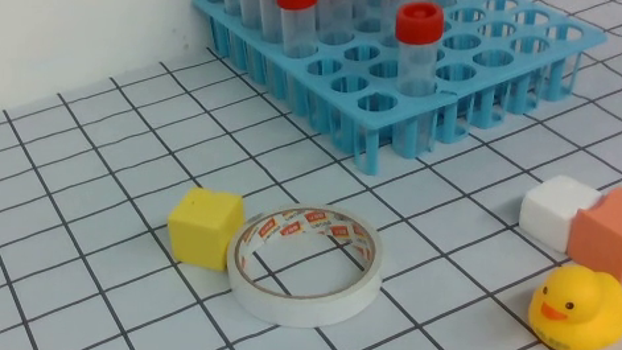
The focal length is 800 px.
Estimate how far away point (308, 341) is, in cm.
44.0
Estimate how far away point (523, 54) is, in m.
0.58
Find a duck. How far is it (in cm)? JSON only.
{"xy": [579, 317], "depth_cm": 40.0}
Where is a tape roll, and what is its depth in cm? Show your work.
Location: (317, 311)
Endpoints: (227, 266), (379, 266)
Size in the image = 379 - 227 = 152 px
Real size: about 8.8 cm
Depth = focal length * real size / size in the image = 800 * 8.8 / 152 = 46.3 cm
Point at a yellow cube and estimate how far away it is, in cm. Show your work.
Location: (205, 219)
Endpoints: (194, 264), (213, 191)
Size in the image = sqrt((213 - 194)^2 + (264 - 191)^2) = 75 px
Real size: about 4.7 cm
Depth = focal length * real size / size in the image = 800 * 4.7 / 75 = 50.1 cm
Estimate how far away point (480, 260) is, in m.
0.48
